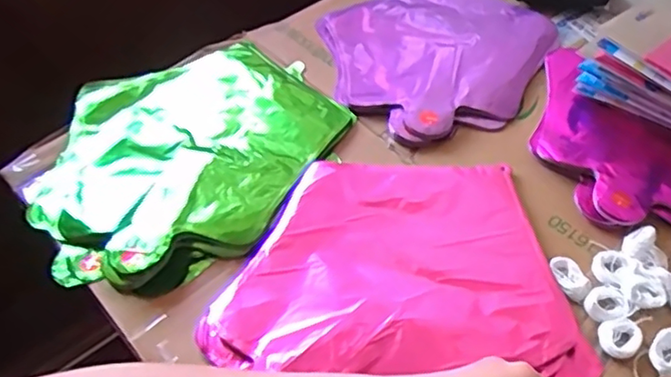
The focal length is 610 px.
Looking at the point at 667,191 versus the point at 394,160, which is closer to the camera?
the point at 667,191

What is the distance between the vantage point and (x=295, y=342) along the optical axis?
0.417 metres

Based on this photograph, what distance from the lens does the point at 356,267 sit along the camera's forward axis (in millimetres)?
451

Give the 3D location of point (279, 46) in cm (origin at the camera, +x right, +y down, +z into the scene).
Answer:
(-5.4, -15.0, 65.2)

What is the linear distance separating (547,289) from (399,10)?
0.385 metres

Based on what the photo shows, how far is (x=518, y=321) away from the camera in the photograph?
1.332 ft

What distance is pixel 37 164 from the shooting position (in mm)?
603

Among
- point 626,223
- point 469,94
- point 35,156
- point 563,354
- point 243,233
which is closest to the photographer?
point 563,354

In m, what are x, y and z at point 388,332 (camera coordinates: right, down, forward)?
(0.038, 0.096, 0.411)

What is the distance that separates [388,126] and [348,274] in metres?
0.158

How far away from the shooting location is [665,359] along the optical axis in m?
0.375

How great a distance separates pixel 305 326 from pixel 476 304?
11.8cm

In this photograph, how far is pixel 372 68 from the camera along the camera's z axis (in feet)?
2.009

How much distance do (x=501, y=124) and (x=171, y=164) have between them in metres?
0.291

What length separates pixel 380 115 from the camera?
56.5 cm

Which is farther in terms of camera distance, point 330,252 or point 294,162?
point 294,162

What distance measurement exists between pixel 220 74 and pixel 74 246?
0.656ft

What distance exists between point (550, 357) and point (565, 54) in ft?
1.126

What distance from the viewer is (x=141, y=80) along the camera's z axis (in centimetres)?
63.5

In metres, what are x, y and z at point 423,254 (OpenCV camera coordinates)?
(0.068, 0.049, 0.450)

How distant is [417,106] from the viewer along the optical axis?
1.807 feet

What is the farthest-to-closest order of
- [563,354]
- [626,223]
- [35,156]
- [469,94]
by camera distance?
[35,156] > [469,94] > [626,223] > [563,354]

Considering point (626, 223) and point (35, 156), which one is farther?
point (35, 156)
